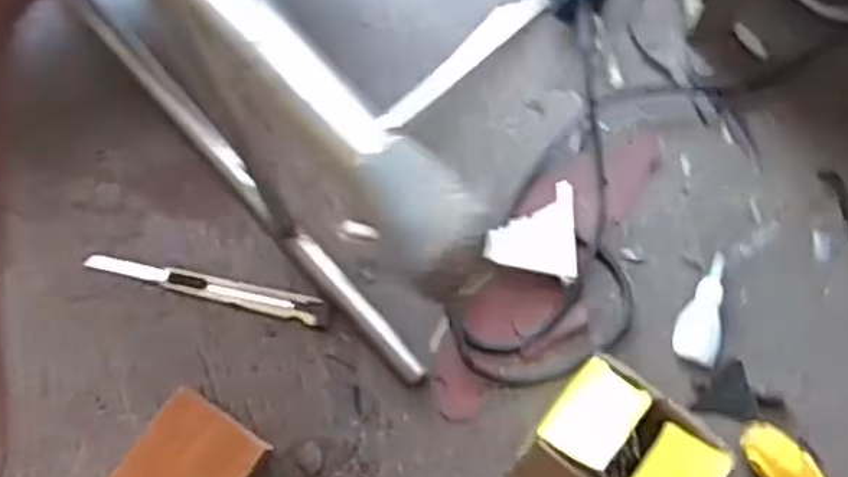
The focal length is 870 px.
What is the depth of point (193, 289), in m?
0.650
